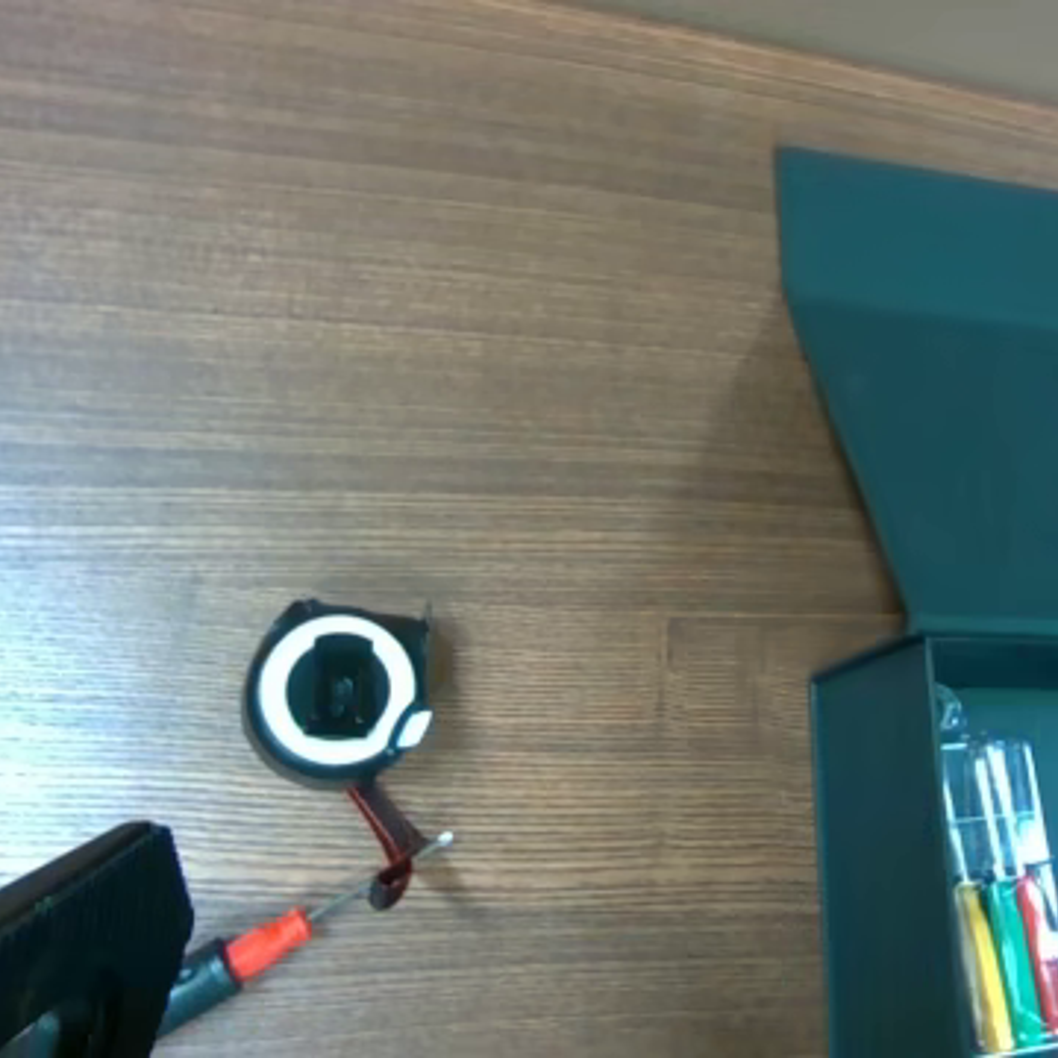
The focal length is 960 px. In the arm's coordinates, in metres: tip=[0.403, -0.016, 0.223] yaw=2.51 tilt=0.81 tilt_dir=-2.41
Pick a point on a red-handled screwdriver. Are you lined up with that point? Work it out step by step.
Red-handled screwdriver: at (224, 965)
Going straight down, the gripper lands at: (482, 858)
Offset right in the image ≈ -0.073 m
Offset up in the image ≈ -0.031 m
Image right, in the arm's axes = (cos(yaw), sin(yaw)) = (cos(2.51), sin(2.51)) = (-0.807, 0.590)
Image up, in the arm's axes = (-sin(yaw), cos(yaw)) = (-0.590, -0.807)
Move = offset right * image right + offset up * image up = -0.073 * (-0.807, 0.590) + (-0.031) * (-0.590, -0.807) = (0.077, -0.018) m
New position = tip + move = (0.403, -0.016) + (0.077, -0.018) = (0.480, -0.034) m
Length of the move = sqrt(0.077^2 + (-0.018)^2) = 0.079 m
Lined up (within 0.02 m)? 0.079 >= 0.02, so no
